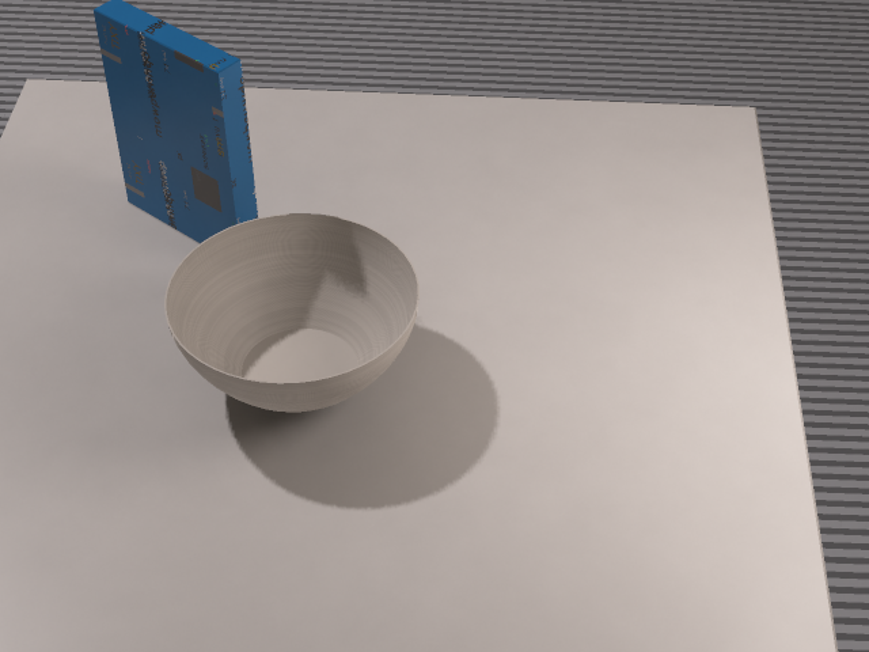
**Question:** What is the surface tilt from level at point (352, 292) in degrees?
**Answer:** 52

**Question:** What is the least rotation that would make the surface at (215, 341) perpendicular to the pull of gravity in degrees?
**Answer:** 49

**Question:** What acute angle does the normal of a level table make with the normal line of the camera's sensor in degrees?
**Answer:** 47

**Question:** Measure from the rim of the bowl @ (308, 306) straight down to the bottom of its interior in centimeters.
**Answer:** 7.1

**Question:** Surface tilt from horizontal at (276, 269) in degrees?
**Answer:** 57

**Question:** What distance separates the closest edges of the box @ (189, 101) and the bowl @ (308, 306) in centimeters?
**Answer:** 3.7

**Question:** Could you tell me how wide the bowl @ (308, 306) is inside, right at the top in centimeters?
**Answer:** 16.8

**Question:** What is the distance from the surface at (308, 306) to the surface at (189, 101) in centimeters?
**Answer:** 16.7

